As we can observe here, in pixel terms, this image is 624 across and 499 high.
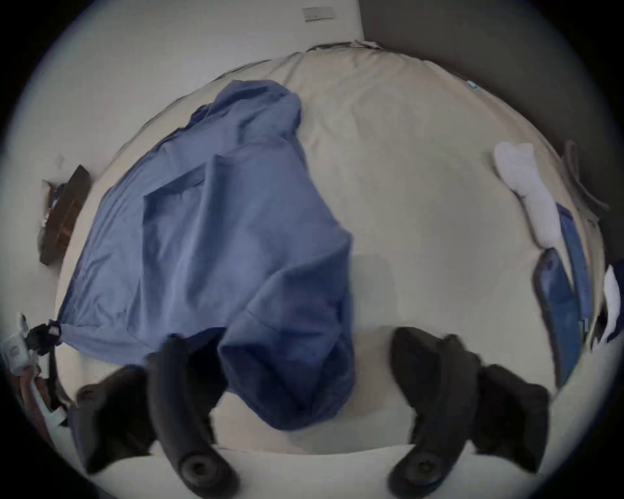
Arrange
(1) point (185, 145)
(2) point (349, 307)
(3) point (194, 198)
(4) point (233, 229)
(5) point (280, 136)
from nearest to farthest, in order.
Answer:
(2) point (349, 307), (4) point (233, 229), (3) point (194, 198), (5) point (280, 136), (1) point (185, 145)

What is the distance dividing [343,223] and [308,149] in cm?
9.9

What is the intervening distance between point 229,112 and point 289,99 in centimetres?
12.1

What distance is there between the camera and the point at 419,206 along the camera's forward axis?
0.132 metres

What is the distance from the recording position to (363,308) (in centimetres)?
11.1

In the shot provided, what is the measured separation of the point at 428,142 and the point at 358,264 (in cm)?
17.1

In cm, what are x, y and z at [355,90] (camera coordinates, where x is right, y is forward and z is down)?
(7.5, 23.2, -27.1)

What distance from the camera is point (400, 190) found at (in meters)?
0.140

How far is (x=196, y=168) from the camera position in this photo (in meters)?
0.162

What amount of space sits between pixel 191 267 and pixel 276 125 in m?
0.197

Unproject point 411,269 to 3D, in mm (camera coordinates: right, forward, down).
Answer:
(69, 115, 13)

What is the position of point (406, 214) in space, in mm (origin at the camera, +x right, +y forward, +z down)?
(74, 131, -28)

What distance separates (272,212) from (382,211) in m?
0.084

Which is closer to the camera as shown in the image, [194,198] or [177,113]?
[194,198]

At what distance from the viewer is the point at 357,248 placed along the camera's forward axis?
127mm

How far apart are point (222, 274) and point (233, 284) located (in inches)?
0.54

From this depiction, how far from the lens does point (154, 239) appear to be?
0.148m

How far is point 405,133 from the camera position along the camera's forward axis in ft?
0.555

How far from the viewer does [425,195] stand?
13.5 centimetres

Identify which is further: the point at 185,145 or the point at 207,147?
the point at 185,145

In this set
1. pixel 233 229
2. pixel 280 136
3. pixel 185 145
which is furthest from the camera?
pixel 185 145

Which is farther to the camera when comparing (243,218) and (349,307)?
(243,218)

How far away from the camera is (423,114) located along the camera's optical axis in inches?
7.23
